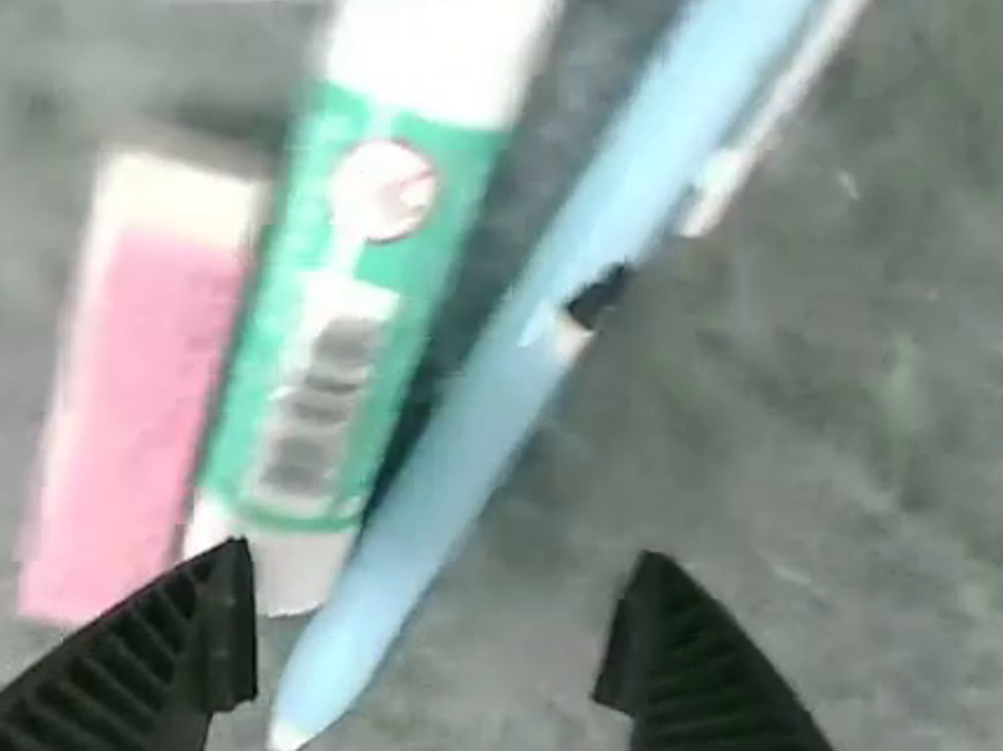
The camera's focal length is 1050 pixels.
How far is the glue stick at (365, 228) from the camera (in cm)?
10.7
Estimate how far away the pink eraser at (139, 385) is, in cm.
10.9
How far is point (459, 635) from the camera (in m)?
0.148
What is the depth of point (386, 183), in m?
0.103
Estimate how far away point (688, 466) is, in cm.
13.5
